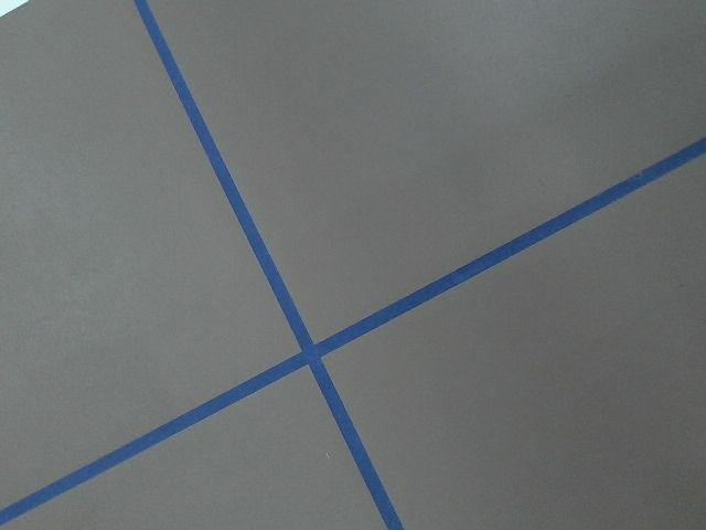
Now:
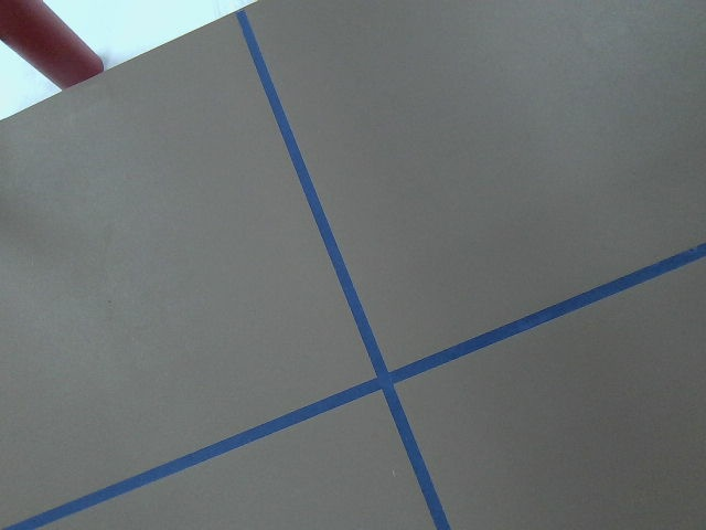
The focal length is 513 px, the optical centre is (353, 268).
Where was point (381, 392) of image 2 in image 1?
[307, 367]
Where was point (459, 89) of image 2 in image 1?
[370, 17]
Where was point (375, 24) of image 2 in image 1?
out of view
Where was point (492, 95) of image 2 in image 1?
[408, 21]
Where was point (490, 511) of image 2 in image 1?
[437, 488]
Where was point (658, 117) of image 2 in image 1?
[591, 30]
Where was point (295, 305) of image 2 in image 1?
[203, 279]
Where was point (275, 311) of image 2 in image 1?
[180, 289]
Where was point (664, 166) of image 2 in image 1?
[602, 84]
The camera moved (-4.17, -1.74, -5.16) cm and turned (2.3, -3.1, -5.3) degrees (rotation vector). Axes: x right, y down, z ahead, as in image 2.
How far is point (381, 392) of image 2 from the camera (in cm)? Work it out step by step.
Match in image 1: (307, 367)
Lens distortion: small
Without the rotation = (307, 367) rotated by (-2.3, 3.1, 5.3) degrees = (325, 385)
Shift in x = 325 - 381 = -56 px
Pixels from centre = 325 - 353 = -28 px
Depth = (focal length * move right - pixels from centre * move ahead) / shift = (513 * (-4.17) - (-28) * (-5.16)) / (-56) = (-2139.21 - 144.48) / (-56) = -2283.69 / (-56) = 40.8 cm
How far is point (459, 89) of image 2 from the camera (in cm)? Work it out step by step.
Match in image 1: (370, 17)
Lens distortion: small
Without the rotation = (370, 17) rotated by (-2.3, 3.1, 5.3) degrees = (419, 45)
Shift in y = 45 - 89 = -44 px
Pixels from centre = 45 - 268 = -223 px
Depth = (focal length * move down - pixels from centre * move ahead) / shift = (513 * (-1.74) - (-223) * (-5.16)) / (-44) = (-892.62 - 1150.68) / (-44) = -2043.3 / (-44) = 46.4 cm
